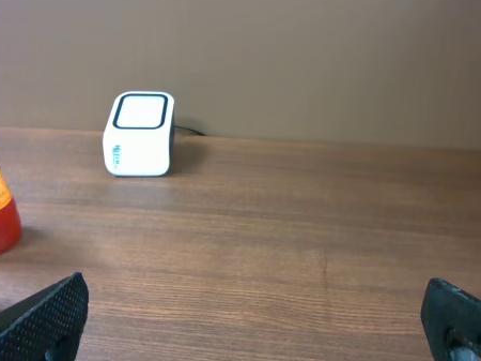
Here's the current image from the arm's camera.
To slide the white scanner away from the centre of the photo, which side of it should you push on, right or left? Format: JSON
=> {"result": "right"}
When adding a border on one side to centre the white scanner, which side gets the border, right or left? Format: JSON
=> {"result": "left"}
